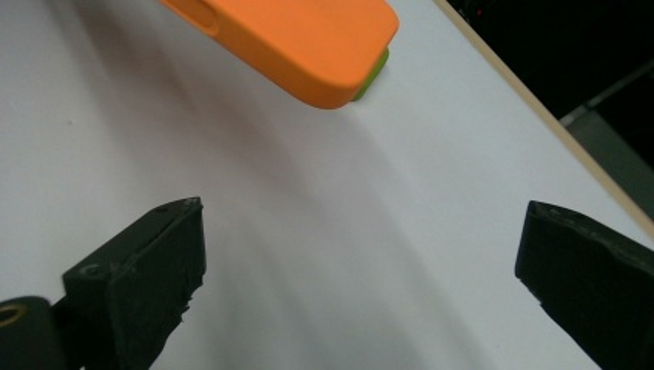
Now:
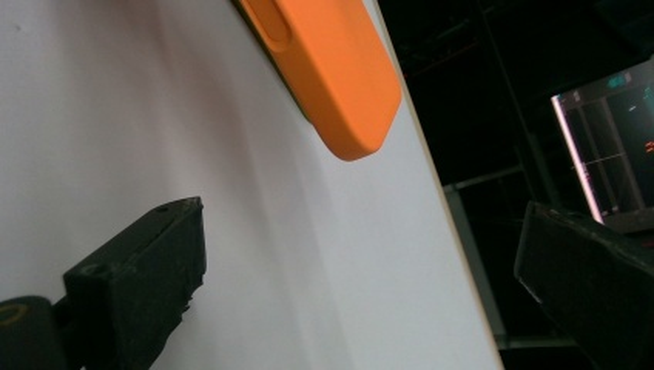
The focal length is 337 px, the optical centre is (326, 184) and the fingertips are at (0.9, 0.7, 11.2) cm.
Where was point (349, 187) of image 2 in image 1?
[402, 137]
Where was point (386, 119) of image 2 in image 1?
[372, 49]
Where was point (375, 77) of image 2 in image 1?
[347, 14]
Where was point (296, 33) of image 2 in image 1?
[217, 8]
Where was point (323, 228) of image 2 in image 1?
[387, 191]
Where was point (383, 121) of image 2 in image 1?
[367, 52]
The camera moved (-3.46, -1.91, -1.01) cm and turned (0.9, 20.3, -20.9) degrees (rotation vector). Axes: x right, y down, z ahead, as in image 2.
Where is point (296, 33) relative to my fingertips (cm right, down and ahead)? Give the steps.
Match in image 1: (217, 8)
Lens distortion: small
With the camera's turn undone = (217, 8) rotated by (-0.9, -20.3, 20.9) degrees = (154, -68)
Disparity in x = 154 − 296 = -142 px
Pixels from centre = 154 − 326 = -172 px
Depth = (focal length × move right − pixels from centre × move ahead) / disparity = (337 × (-3.46) − (-172) × (-1.01)) / (-142) = (-1166.02 − 173.72) / (-142) = -1339.74 / (-142) = 9.4 cm
Right of the camera = (x − centre x) × depth / focal length = (296 − 326) × 9.4 / 337 = -0.8 cm
Down from the camera = (y − centre y) × depth / focal length = (33 − 184) × 9.4 / 337 = -4.2 cm
From the fingertips = (right, down, depth) − fingertips = (-0.8, -4.2, 9.4) − (0.9, 0.7, 11.2) = (-1.7, -4.9, -1.8) cm
Would the fingertips close on that exact spot? no
